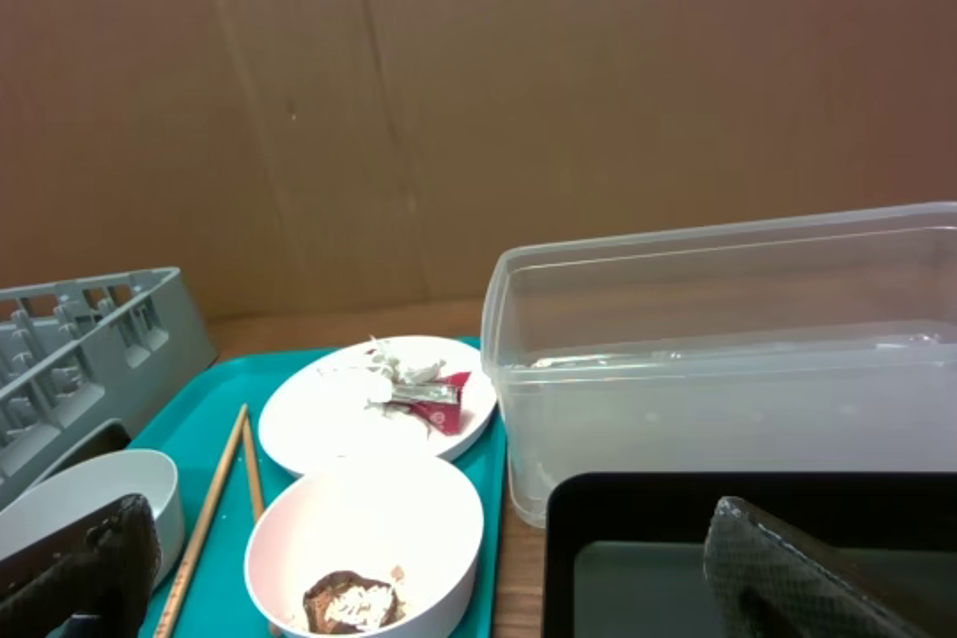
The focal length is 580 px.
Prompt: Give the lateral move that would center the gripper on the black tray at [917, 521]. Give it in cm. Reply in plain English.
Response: To be in line with the black tray at [917, 521], the fingertips should slide 22.4 cm right.

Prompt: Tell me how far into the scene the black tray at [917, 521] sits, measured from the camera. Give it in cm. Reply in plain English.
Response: By my estimate, the black tray at [917, 521] is 26.3 cm from the camera.

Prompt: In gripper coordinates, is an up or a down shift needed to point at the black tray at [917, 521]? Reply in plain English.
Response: In the tool frame, the vertical direction toward the black tray at [917, 521] is down.

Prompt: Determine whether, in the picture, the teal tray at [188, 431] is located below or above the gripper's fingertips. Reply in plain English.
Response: In the picture, the teal tray at [188, 431] is above the gripper's fingertips.

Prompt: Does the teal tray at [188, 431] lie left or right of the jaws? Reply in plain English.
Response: To bring the tool in line with the teal tray at [188, 431], nudge it left.

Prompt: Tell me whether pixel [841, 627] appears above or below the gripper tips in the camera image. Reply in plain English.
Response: Pixel [841, 627] appears below the gripper tips in the camera image.

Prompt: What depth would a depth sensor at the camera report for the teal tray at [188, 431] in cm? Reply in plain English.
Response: The range from the camera to the teal tray at [188, 431] is 48.7 cm.

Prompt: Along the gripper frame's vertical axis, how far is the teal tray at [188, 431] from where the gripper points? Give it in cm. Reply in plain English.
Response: The up/down offset of the teal tray at [188, 431] from the tool axis, in the tool frame, is 22.0 cm down.

